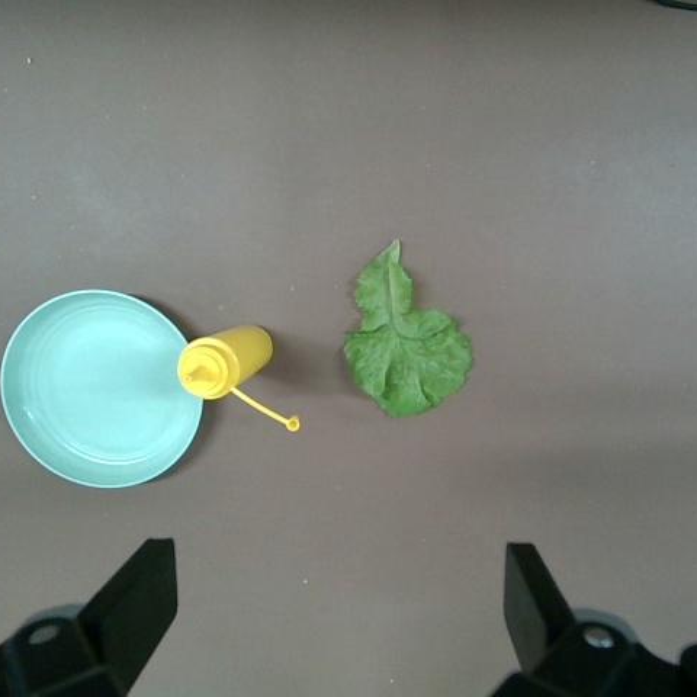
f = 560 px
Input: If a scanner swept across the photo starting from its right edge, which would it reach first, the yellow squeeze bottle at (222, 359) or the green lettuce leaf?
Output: The green lettuce leaf
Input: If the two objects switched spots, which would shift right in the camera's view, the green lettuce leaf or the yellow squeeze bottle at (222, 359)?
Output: The yellow squeeze bottle
